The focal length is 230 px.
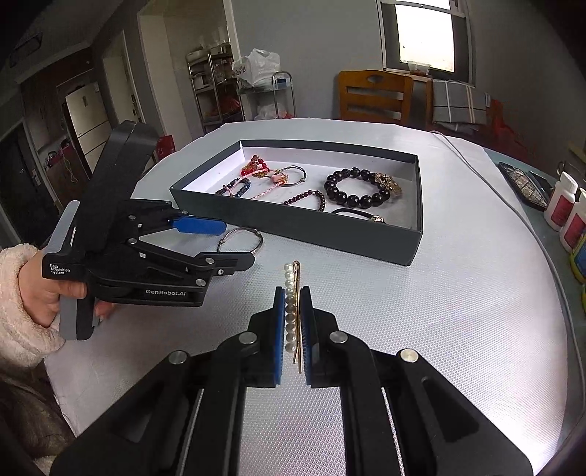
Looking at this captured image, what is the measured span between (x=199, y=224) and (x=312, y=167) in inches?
7.79

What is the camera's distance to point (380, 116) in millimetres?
1010

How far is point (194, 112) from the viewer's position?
7.119ft

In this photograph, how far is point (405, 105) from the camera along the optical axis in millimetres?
872

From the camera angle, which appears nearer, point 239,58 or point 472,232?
point 472,232

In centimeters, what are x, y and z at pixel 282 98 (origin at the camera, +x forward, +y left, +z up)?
(114.6, 4.4, 84.0)

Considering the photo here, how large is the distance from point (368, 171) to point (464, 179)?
17.8cm

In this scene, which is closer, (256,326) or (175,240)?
(256,326)

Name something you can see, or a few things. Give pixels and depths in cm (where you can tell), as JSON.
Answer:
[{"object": "round table", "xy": [457, 329], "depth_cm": 12.9}, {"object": "window", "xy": [425, 35]}, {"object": "pearl hair clip", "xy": [292, 311], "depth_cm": 11.6}]

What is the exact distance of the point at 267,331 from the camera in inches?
3.37

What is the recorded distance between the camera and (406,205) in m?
0.241

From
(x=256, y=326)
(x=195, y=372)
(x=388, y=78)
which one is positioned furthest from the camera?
(x=388, y=78)

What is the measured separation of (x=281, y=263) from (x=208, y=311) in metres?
0.077

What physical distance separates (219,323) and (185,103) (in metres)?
2.704

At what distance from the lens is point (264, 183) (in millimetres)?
310

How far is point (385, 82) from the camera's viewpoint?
0.884 meters

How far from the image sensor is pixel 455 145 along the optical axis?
15.08 inches

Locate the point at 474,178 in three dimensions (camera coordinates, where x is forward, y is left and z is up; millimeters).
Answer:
(281, -317, 107)
